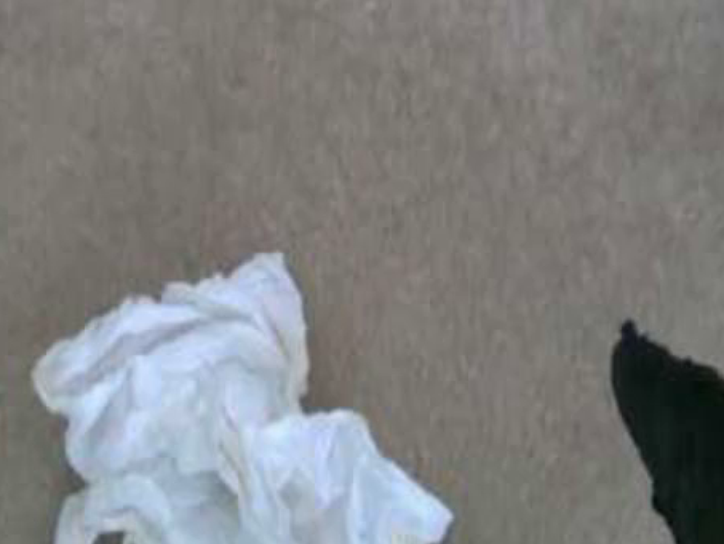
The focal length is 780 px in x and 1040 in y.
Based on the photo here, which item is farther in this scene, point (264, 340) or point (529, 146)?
point (529, 146)

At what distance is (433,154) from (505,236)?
3.0 centimetres

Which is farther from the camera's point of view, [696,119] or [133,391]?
[696,119]

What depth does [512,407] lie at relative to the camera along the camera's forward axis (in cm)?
23.7

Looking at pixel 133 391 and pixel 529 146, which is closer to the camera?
pixel 133 391

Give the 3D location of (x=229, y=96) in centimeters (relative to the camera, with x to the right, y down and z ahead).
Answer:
(-4.4, -4.3, 25.7)

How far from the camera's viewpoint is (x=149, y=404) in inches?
8.50

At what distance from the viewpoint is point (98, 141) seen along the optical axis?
25.1cm

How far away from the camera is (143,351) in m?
0.22

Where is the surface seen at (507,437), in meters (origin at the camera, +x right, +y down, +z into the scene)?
(0.042, 0.037, 0.234)

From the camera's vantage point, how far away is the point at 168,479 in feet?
0.70

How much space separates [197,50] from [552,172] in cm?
11.8

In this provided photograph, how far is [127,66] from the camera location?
258 mm

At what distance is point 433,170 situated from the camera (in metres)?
0.25

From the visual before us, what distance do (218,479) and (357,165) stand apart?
0.289 feet

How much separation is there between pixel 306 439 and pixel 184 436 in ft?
0.12

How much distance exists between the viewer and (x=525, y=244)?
249 millimetres

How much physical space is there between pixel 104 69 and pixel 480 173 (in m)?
0.13

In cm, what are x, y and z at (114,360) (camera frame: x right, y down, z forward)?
(-7.3, 1.9, 22.0)

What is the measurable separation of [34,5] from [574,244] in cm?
18.9

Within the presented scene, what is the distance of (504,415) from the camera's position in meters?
0.24
